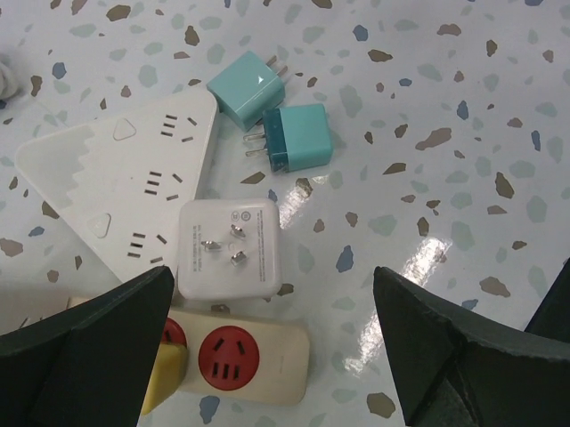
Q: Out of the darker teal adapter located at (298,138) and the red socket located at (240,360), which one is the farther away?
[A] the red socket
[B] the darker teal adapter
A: B
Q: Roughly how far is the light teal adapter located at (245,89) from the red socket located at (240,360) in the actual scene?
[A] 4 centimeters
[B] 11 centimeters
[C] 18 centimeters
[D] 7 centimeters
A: C
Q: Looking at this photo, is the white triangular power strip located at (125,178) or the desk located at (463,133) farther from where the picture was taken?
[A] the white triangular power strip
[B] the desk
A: B
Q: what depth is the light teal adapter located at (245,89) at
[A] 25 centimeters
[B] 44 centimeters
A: A
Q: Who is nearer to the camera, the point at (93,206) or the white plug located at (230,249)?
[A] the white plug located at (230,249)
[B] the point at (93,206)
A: A
